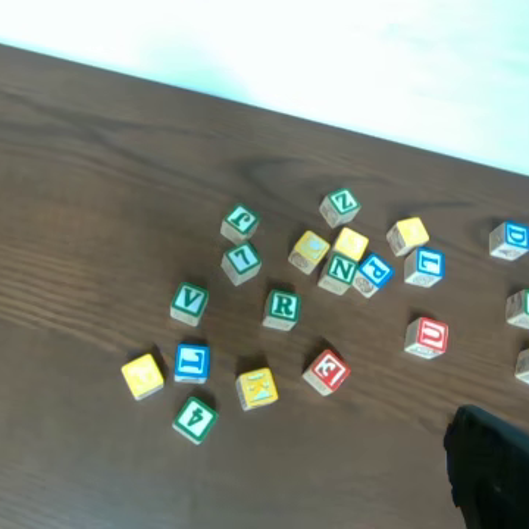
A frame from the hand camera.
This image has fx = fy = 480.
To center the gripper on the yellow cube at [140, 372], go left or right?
Left!
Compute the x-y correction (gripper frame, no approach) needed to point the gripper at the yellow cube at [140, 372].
The gripper should go 2.6 in left and 8.2 in down.
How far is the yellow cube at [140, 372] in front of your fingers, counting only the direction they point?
11.0 in from the fingertips.
